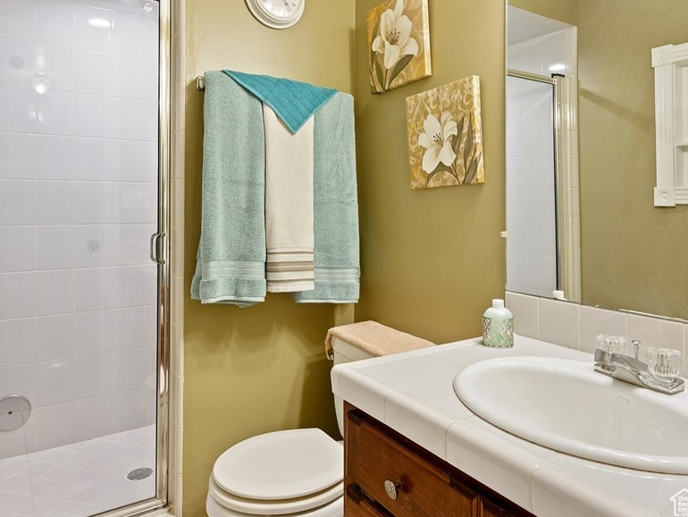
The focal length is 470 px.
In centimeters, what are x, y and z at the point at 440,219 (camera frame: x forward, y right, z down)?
(148, 30, -12)

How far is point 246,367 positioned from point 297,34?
1255mm

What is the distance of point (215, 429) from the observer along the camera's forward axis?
5.46 ft

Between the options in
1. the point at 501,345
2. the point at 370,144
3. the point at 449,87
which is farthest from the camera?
the point at 370,144

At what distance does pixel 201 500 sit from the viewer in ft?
5.39

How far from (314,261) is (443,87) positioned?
0.72 meters

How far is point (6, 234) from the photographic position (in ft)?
4.58

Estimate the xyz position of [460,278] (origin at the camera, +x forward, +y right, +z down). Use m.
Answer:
(1.42, 0.35, 0.06)

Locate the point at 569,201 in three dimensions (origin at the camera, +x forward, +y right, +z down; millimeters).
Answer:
(1113, 539, -135)

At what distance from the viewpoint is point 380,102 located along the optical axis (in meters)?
1.75

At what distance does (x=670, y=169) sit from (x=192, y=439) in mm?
1577

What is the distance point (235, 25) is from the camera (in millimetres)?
1636

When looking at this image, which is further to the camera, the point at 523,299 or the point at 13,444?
the point at 13,444

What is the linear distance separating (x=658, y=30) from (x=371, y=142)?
3.37 feet

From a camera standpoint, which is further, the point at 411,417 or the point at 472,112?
the point at 472,112

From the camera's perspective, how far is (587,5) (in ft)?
3.43

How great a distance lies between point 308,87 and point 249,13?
329mm

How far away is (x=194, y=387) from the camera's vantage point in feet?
5.32

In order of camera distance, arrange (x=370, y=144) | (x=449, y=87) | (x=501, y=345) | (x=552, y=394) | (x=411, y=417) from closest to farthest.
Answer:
1. (x=411, y=417)
2. (x=552, y=394)
3. (x=501, y=345)
4. (x=449, y=87)
5. (x=370, y=144)

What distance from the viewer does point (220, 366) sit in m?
1.67

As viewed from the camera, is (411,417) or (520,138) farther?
(520,138)

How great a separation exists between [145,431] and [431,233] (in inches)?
47.2

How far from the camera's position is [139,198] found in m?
1.59
